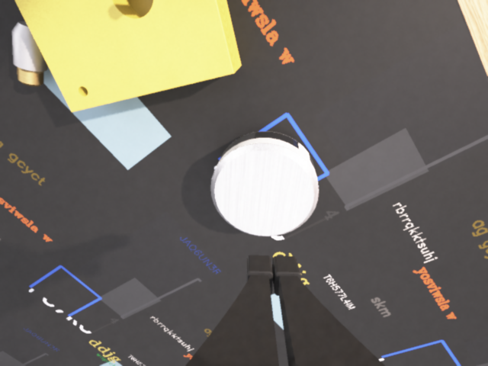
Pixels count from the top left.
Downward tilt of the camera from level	60 degrees
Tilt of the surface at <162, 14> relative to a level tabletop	0 degrees
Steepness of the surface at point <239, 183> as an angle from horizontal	0 degrees
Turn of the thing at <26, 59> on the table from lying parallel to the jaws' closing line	70 degrees
